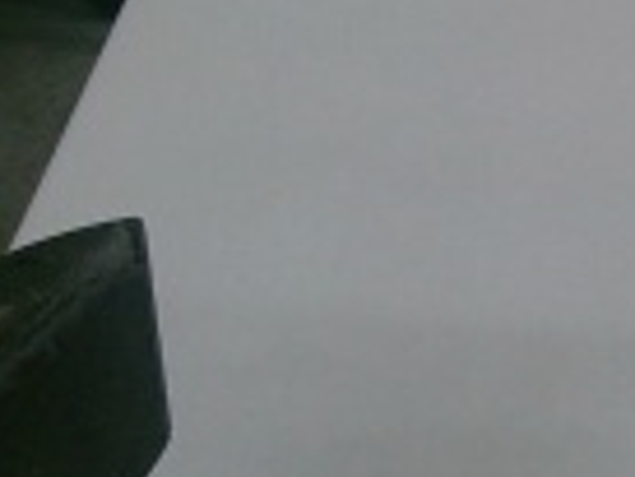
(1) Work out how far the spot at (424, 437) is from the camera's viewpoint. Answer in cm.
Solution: 18.1 cm.
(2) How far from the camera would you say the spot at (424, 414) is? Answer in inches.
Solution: 7.3 in.
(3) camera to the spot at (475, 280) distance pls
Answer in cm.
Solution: 20.6 cm.
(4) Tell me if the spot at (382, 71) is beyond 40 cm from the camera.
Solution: No.
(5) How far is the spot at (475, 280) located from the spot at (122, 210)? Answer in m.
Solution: 0.076 m.
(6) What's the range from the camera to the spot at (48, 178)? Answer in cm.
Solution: 23.5 cm.
